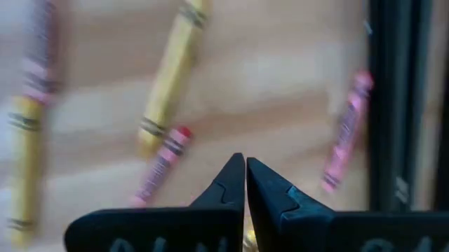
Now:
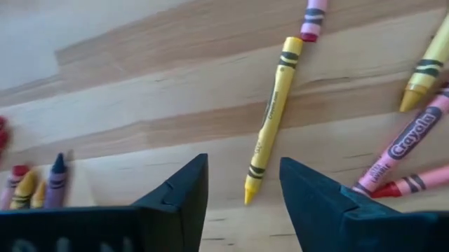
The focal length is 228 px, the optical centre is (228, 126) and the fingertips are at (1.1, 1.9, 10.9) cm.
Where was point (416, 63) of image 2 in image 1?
[141, 119]
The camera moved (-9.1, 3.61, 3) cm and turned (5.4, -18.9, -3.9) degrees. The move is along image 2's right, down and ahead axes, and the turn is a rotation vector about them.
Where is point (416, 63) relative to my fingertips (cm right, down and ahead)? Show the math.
Same point in image 1: (141, 119)
Lens distortion: small
Without the rotation = (141, 119) rotated by (-5.4, 18.9, 3.9) degrees = (220, 137)
Shift in x = 220 - 416 = -196 px
Pixels from centre = 220 - 228 = -8 px
Depth = (focal length × move right - pixels from centre × move ahead) / shift = (228 × (-9.1) - (-8) × 3) / (-196) = (-2074.8 - (-24)) / (-196) = -2050.8 / (-196) = 10.5 cm
Right of the camera = (x - centre x) × depth / focal length = (416 - 228) × 10.5 / 228 = 8.7 cm
Down from the camera = (y - centre y) × depth / focal length = (63 - 126) × 10.5 / 228 = -2.9 cm
Offset = (right, down, depth) - fingertips = (8.7, -2.9, 10.5) - (1.1, 1.9, 10.9) = (7.6, -4.8, -0.4) cm
Is that point where the fingertips would close? no
